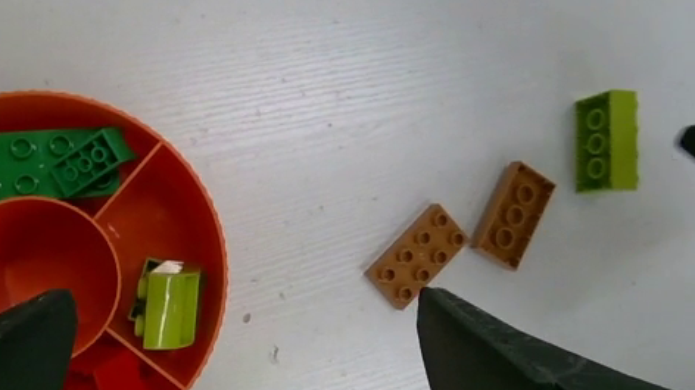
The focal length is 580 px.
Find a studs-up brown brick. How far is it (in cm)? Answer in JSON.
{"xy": [432, 240], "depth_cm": 35.2}
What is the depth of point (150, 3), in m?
0.328
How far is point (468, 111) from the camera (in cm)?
37.0
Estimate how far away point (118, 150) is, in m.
0.237
